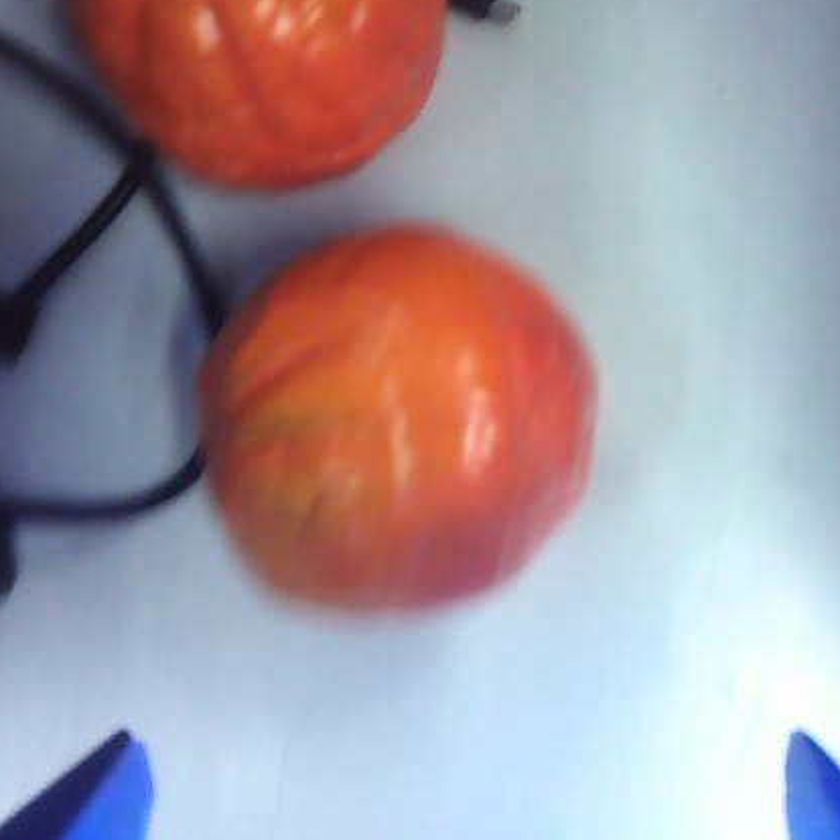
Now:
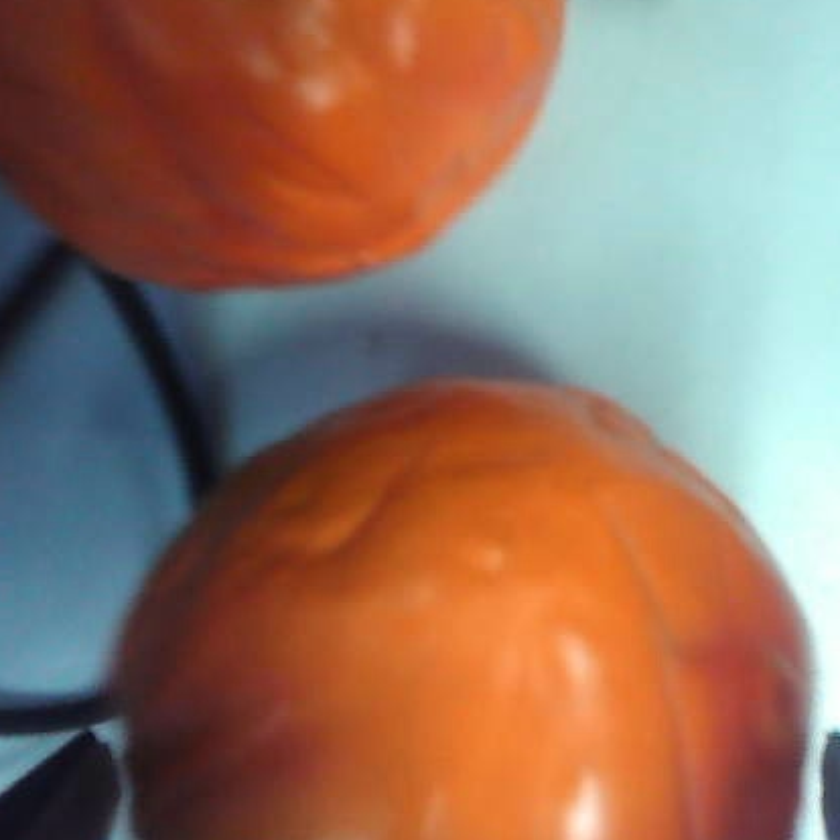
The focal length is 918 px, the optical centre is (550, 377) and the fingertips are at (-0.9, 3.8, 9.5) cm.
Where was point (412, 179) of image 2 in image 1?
[362, 107]
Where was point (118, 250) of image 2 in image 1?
[199, 148]
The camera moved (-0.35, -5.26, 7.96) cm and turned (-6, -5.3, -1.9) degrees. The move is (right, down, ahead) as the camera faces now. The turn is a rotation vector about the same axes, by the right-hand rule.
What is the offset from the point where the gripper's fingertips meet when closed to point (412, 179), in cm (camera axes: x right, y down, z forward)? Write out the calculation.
Match in image 1: (362, 107)
Lens distortion: small
Corrected for the turn = (362, 107) rotated by (6, 5.3, 1.9) degrees = (455, -1)
Disparity in y = -1 - 179 = -180 px
Pixels from centre = -1 - 377 = -378 px
Depth = (focal length * move down - pixels from centre * move ahead) / disparity = (918 * (-5.26) - (-378) * 7.96) / (-180) = (-4828.68 - (-3008.88)) / (-180) = -1819.8 / (-180) = 10.1 cm
Right of the camera = (x - centre x) * depth / focal length = (412 - 550) * 10.1 / 918 = -1.5 cm
Down from the camera = (y - centre y) * depth / focal length = (179 - 377) * 10.1 / 918 = -2.2 cm
Offset = (right, down, depth) - fingertips = (-1.5, -2.2, 10.1) - (-0.9, 3.8, 9.5) = (-0.6, -6.0, 0.6) cm
Is that point where the fingertips would close? no
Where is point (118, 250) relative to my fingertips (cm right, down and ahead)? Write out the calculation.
Match in image 1: (199, 148)
Lens distortion: small
Corrected for the turn = (199, 148) rotated by (6, 5.3, 1.9) degrees = (293, 41)
Disparity in y = 41 - 250 = -209 px
Pixels from centre = 41 - 377 = -336 px
Depth = (focal length * move down - pixels from centre * move ahead) / disparity = (918 * (-5.26) - (-336) * 7.96) / (-209) = (-4828.68 - (-2674.56)) / (-209) = -2154.12 / (-209) = 10.3 cm
Right of the camera = (x - centre x) * depth / focal length = (118 - 550) * 10.3 / 918 = -4.8 cm
Down from the camera = (y - centre y) * depth / focal length = (250 - 377) * 10.3 / 918 = -1.4 cm
Offset = (right, down, depth) - fingertips = (-4.8, -1.4, 10.3) - (-0.9, 3.8, 9.5) = (-3.9, -5.2, 0.8) cm
Is that point where the fingertips would close? no
